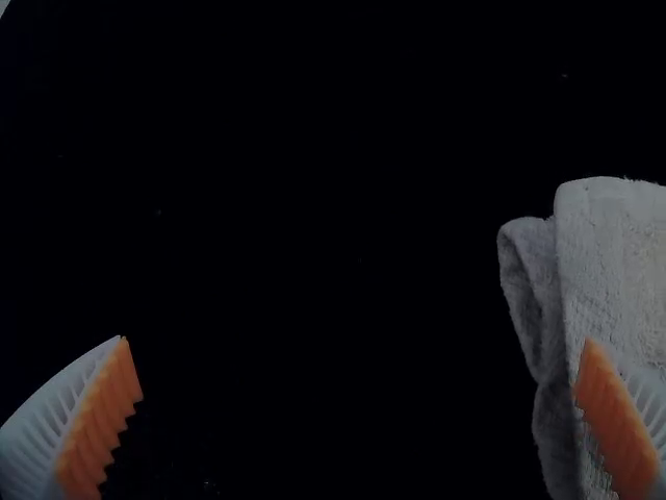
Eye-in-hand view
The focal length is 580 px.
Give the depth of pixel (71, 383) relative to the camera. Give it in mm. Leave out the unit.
95
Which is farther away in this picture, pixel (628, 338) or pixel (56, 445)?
pixel (628, 338)
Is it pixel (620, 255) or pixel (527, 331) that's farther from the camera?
pixel (527, 331)
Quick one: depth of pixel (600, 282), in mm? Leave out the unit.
134
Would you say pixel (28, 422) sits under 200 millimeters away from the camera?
yes
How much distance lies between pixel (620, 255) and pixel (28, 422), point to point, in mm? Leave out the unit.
141
